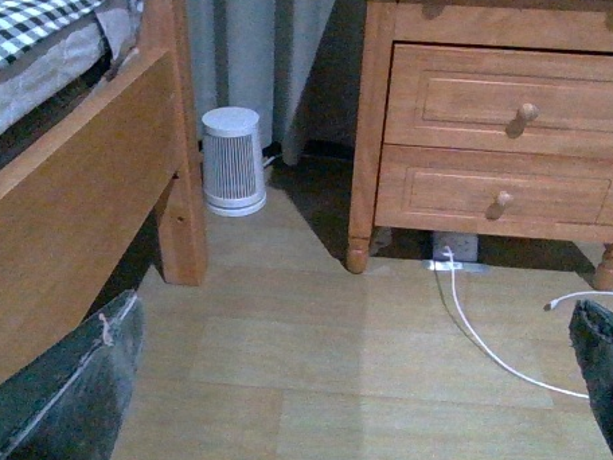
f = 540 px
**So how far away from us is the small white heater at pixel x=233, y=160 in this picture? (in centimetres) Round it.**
97 centimetres

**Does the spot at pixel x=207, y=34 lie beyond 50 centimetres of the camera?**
Yes

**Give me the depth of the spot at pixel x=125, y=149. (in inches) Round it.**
21 inches

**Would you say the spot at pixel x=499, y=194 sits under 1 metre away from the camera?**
Yes

